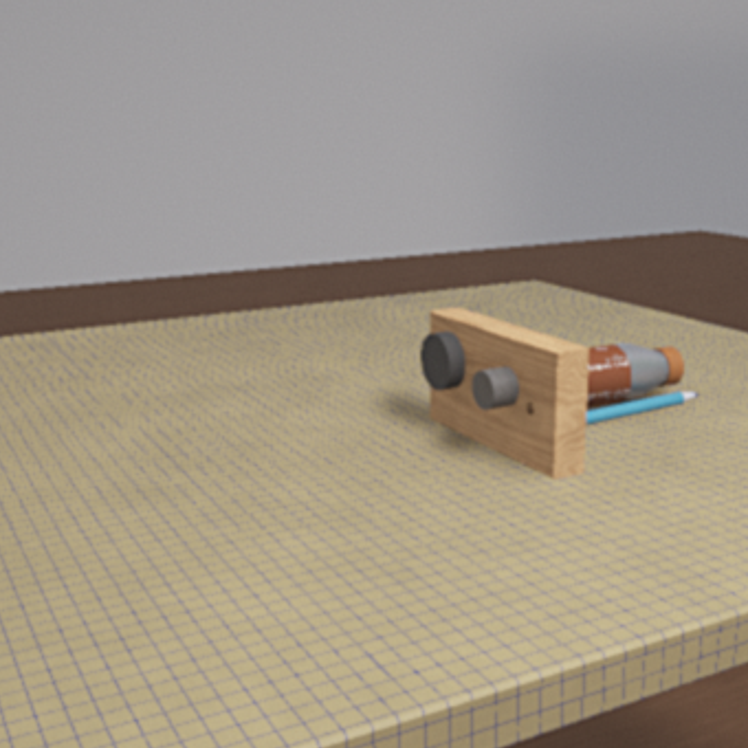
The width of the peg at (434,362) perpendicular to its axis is 0.039 m.
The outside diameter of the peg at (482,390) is 0.025 m.
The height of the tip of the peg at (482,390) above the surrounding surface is 0.019 m.
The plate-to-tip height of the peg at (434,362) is 0.012 m.
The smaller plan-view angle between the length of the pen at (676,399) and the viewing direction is 59 deg.
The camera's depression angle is 15 deg.
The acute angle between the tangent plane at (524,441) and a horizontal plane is 90 deg.
